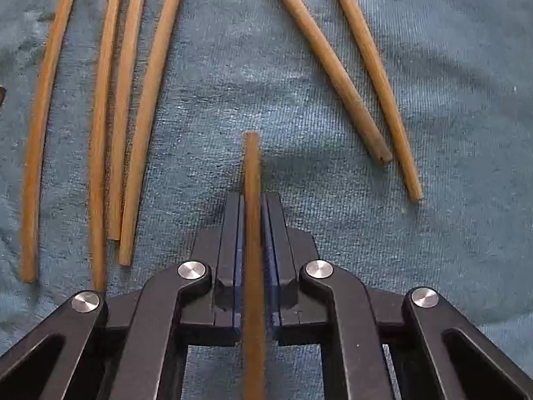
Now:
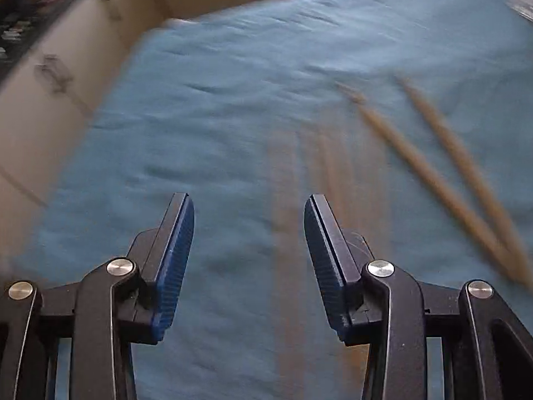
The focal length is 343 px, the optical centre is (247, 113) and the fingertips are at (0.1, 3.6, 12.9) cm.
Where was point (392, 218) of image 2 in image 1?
[197, 13]
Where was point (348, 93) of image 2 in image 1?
out of view
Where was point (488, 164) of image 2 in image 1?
out of view
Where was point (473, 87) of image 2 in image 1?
out of view
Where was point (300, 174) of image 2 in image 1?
out of view
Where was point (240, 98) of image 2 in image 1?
out of view
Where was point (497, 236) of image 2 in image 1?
[361, 78]
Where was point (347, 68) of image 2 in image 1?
out of view
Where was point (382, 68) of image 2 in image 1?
out of view
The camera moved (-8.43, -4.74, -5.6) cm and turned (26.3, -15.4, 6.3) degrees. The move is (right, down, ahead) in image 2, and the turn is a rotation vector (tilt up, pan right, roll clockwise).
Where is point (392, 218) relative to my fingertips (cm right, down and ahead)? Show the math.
Same point in image 1: (197, 13)
Lens distortion: too large to triangulate
Estimated depth ~ 22.2 cm
Right of the camera ~ 10.4 cm
Down from the camera ~ 7.6 cm
Offset = (right, down, depth) - fingertips = (10.4, 7.6, 22.2) - (0.1, 3.6, 12.9) = (10.3, 4.0, 9.3) cm
Between the fingers? no
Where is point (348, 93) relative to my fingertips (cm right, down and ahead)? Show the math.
Same point in image 1: out of view, so can't triangulate
Estimated depth ~ 32.5 cm
Right of the camera ~ 9.9 cm
Down from the camera ~ -1.9 cm
Offset = (right, down, depth) - fingertips = (9.9, -1.9, 32.5) - (0.1, 3.6, 12.9) = (9.8, -5.5, 19.6) cm
Between the fingers? no
